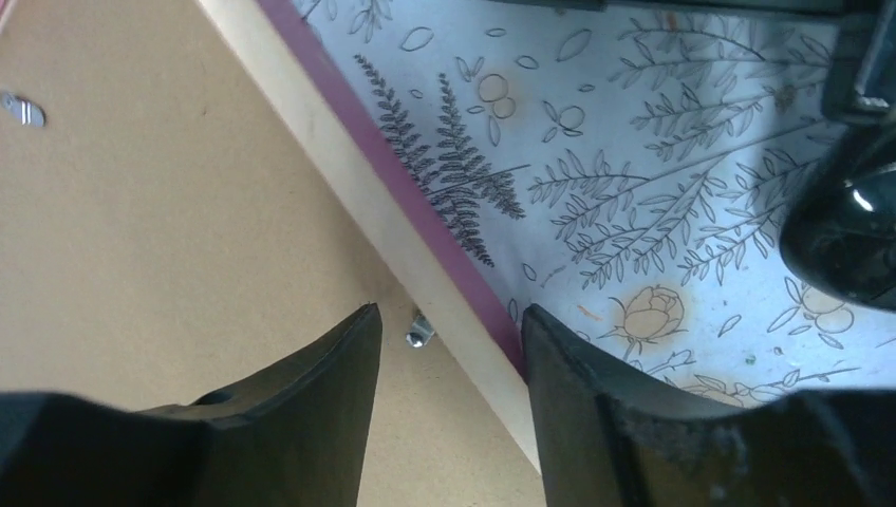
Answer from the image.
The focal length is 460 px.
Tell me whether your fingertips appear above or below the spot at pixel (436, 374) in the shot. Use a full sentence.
In the shot, the fingertips are above the spot at pixel (436, 374).
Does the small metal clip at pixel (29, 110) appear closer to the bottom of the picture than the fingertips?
No.
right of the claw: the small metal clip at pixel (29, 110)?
no
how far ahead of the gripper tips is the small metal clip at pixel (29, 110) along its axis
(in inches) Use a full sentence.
The small metal clip at pixel (29, 110) lies ahead of the gripper tips, along the gripper axis, by 2.9 inches.
